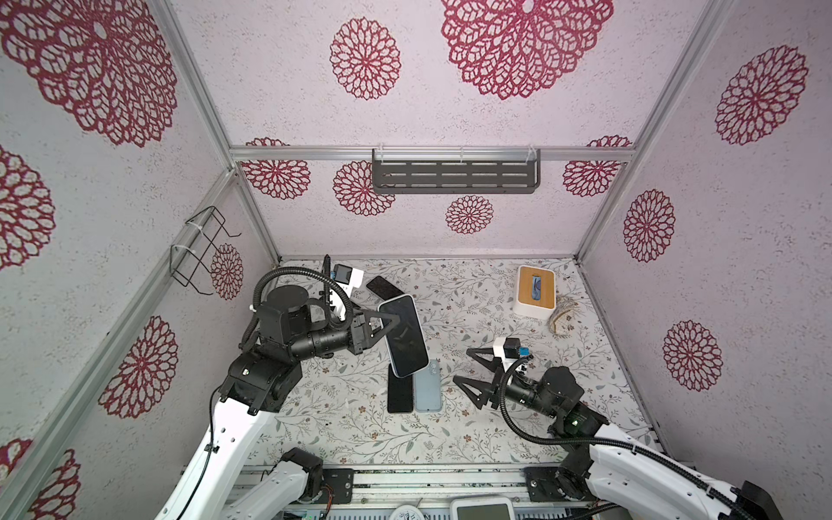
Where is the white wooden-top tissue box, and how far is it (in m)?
(536, 287), 1.105 m
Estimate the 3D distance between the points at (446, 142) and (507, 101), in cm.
18.9
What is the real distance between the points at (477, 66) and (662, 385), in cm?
97.5
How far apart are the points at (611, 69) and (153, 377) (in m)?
1.287
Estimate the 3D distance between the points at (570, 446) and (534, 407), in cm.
8.5
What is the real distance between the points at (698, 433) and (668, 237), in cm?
49.1
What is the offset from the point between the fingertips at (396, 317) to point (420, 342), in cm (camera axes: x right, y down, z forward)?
4.5, 5.0, 2.9
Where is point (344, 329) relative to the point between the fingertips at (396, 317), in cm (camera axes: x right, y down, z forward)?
-8.1, 1.4, -6.8
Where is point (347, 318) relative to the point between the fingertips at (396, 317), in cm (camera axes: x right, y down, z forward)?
-7.3, -0.5, -8.1
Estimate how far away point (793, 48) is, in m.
0.576
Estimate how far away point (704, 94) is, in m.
0.751
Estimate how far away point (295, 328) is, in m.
0.464
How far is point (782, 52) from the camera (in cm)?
59.0
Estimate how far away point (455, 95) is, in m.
0.839
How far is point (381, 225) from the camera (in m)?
1.172
